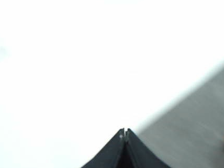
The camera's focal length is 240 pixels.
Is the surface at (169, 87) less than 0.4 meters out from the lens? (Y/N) N
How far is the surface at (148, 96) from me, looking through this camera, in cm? 93.3
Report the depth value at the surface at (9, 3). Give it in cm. 61.5
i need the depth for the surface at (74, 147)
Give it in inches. 32.7
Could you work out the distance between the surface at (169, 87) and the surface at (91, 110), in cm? 35.2
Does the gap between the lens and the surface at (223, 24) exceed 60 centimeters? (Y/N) Y
